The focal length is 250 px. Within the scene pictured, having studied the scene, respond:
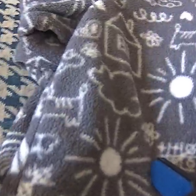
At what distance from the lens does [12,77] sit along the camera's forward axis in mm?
208

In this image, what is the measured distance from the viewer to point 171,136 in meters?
0.143

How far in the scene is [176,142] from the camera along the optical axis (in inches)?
5.61

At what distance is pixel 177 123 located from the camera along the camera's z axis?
5.70 inches

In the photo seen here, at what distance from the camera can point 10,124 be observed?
182mm

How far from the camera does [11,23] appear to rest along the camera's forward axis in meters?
0.247

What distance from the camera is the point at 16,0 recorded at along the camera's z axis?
27.2cm
